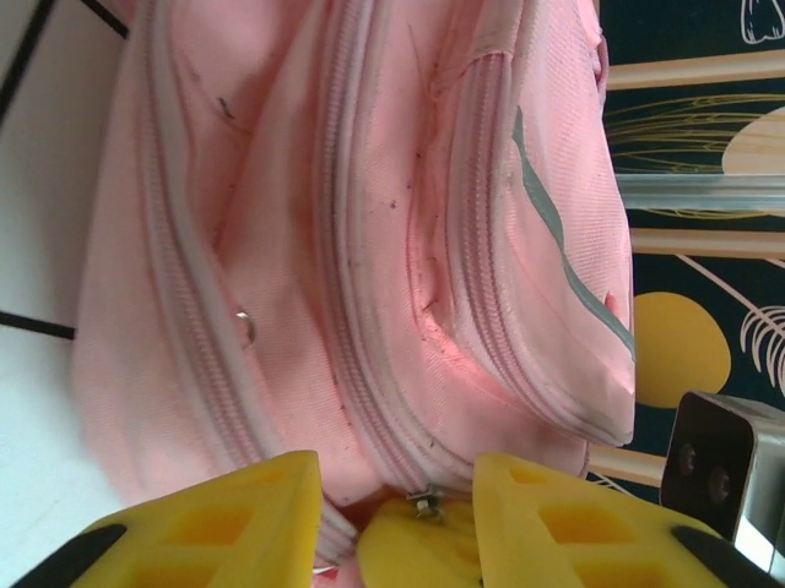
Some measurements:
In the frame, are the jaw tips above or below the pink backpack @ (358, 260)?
Below
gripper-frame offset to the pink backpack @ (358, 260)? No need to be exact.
Left 0.01 m, up 0.03 m, forward 0.04 m
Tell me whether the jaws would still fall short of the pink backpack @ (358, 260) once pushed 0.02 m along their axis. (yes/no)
Yes
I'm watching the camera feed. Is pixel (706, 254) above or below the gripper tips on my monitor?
Above
